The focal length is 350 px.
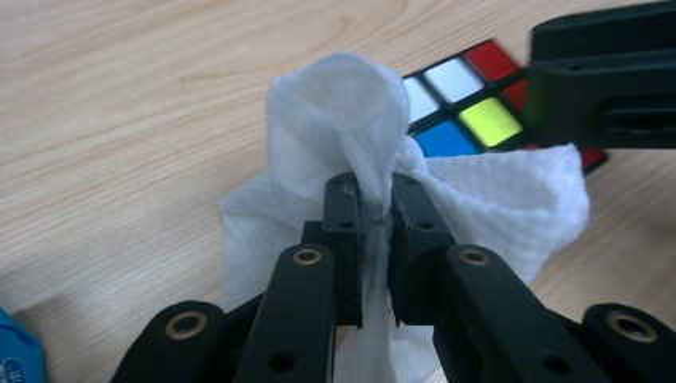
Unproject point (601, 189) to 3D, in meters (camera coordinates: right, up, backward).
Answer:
(0.129, 0.001, -0.168)

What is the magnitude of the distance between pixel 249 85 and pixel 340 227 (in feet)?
0.411

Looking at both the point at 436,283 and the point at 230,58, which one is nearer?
the point at 436,283

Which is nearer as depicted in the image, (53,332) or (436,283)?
(436,283)

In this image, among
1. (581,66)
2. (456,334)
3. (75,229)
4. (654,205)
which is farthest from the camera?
(654,205)

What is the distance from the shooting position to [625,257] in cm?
15.4

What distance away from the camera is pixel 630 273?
0.496 feet

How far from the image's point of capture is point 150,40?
0.176 m

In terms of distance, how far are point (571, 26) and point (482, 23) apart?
0.119 metres

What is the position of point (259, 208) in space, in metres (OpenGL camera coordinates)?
(-0.027, -0.006, -0.119)

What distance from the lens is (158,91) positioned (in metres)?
0.164

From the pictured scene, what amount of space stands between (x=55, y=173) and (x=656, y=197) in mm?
276

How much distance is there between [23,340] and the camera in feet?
0.357

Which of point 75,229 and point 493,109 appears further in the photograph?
point 75,229

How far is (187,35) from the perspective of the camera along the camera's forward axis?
180 mm

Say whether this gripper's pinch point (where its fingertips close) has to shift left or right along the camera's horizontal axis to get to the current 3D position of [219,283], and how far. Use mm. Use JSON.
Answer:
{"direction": "left", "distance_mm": 54}

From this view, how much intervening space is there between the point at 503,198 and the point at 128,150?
5.85 inches

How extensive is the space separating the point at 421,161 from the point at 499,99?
0.040m

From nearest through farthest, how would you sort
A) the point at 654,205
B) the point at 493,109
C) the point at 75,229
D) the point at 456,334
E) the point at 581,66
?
the point at 456,334, the point at 581,66, the point at 493,109, the point at 75,229, the point at 654,205

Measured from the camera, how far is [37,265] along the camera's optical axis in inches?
5.01

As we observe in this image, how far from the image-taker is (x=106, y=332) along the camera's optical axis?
0.121 meters

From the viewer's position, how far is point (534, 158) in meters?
0.083

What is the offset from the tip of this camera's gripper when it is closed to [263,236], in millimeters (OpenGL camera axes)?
(-36, -8, -9)

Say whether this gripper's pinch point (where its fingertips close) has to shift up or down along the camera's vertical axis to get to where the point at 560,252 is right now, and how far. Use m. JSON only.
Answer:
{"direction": "down", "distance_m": 0.019}

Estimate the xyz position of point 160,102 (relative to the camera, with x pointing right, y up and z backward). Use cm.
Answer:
(-8.3, 4.2, -16.2)

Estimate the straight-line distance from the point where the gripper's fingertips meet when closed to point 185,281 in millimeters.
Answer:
74

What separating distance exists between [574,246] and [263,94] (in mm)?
160
